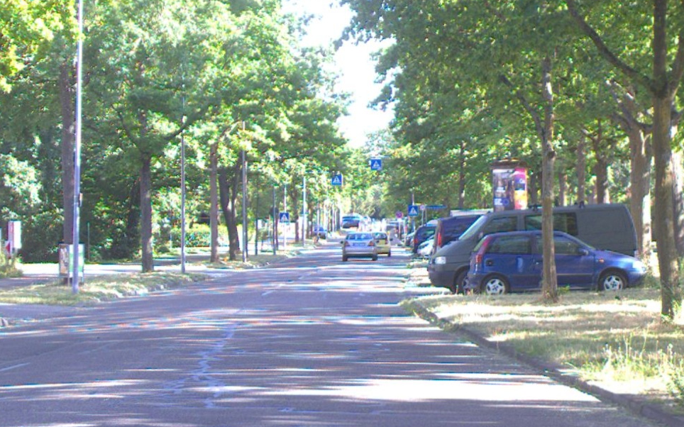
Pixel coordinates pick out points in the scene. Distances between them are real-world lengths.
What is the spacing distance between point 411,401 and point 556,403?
1259 mm

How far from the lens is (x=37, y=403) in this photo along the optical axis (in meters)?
20.7

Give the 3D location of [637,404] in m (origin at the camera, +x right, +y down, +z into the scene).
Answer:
(2.58, 1.65, 21.22)

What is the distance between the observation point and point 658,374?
23.8 metres

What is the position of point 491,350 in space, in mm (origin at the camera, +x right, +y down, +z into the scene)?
(1818, 1658, 29533)

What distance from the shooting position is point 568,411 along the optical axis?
20.2 m

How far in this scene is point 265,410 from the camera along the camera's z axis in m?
19.7

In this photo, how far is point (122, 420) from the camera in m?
18.9

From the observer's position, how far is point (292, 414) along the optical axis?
19.5 meters

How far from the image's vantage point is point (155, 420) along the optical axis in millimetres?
18985

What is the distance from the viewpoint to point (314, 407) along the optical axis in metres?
20.4

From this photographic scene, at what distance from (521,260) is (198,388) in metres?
28.5

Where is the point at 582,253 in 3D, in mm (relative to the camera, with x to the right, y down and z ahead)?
(5009, 829, 50683)

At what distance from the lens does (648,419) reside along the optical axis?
19587mm
